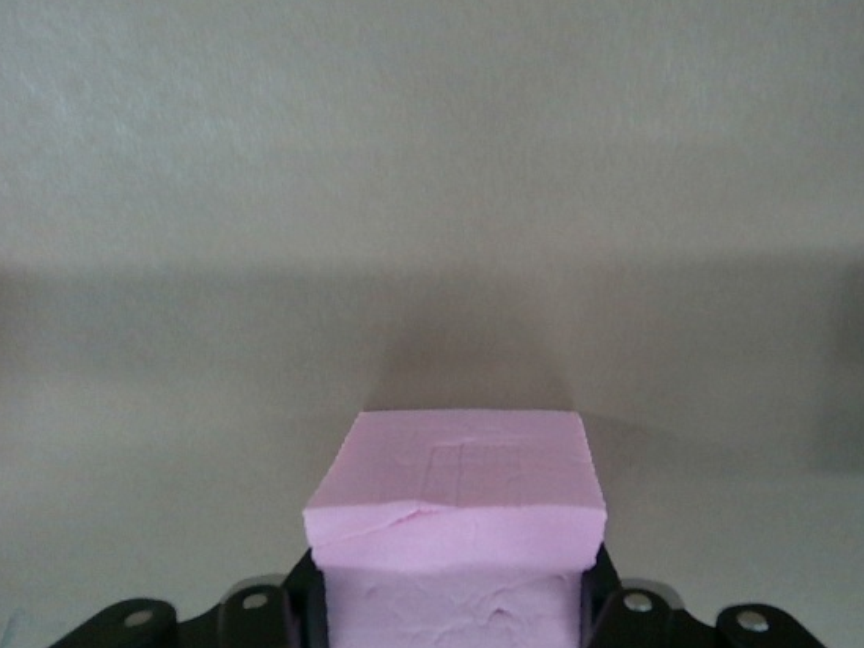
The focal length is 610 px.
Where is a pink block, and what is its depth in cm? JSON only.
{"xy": [455, 496], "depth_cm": 12.7}
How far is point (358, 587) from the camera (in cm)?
12.6
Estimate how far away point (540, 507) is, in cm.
12.4
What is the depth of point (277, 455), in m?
0.179
